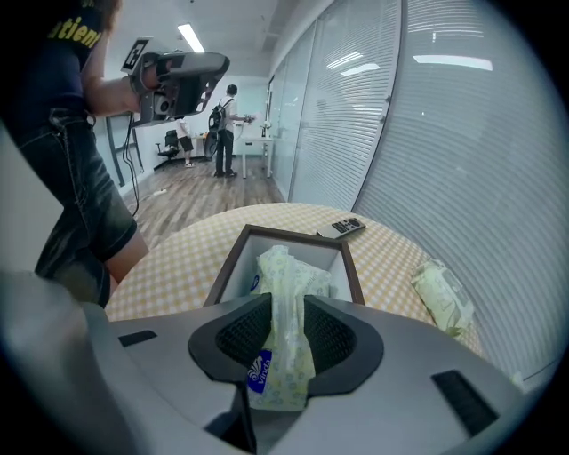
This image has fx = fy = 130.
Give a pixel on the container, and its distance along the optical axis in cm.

[354, 274], 12.2 cm

